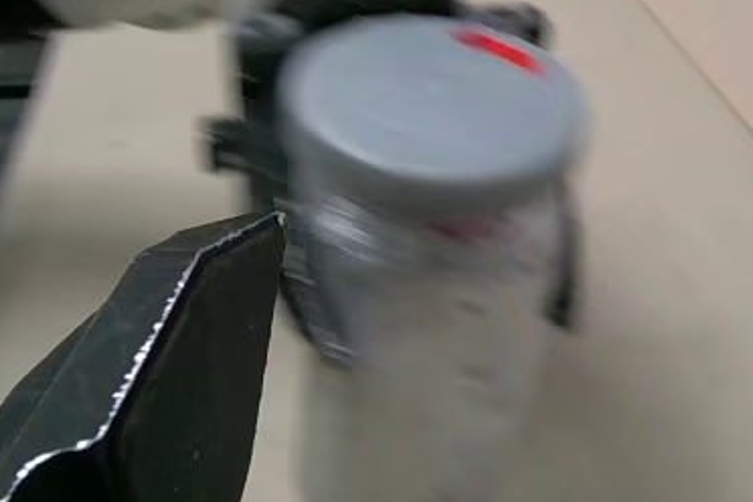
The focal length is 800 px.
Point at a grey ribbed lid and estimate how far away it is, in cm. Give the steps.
Position in the image: (415, 114)
Endpoints: (284, 116), (588, 116)
Size in the image = 588 − 284 = 304 px
Physical size ≈ 5.0 cm
Depth = focal length × physical size ÷ size in the image = 800 × 5.0 ÷ 304 = 13.2 cm
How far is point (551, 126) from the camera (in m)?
0.130
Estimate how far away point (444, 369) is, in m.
0.138
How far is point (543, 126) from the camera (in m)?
0.129
